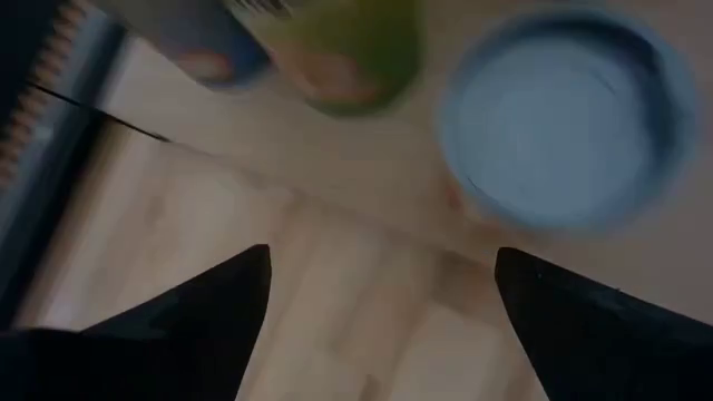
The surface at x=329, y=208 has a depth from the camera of 21.4 cm.
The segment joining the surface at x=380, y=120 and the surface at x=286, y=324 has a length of 12.9 cm.
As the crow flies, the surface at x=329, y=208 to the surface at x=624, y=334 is 16.6 cm.
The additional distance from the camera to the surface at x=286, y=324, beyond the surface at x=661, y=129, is 11.7 cm.
